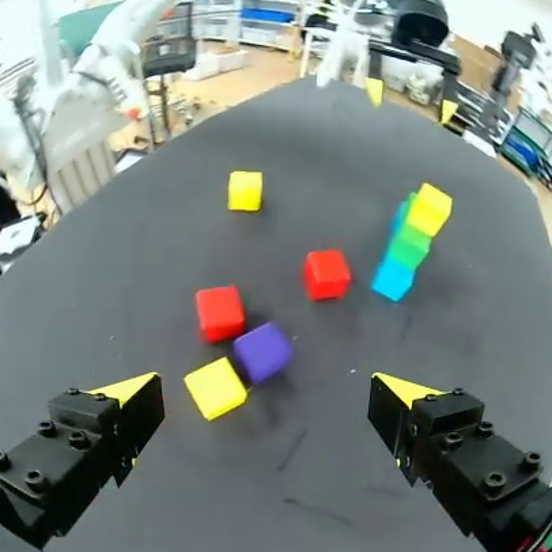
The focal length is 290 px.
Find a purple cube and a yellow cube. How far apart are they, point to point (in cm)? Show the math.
Purple cube: pixel (263, 350), depth ≈ 19.0 cm
Yellow cube: pixel (215, 388), depth ≈ 17.1 cm
Offset in the image plane ≈ 3.7 cm
Depth offset = 19.0 - 17.1 = 1.9 cm
Straight-line distance = √(offset in the image plane² + depth offset²) = √(3.7² + 1.9²) = 4.2 cm
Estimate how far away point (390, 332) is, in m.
0.24
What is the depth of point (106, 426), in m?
0.06
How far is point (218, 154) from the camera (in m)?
0.36
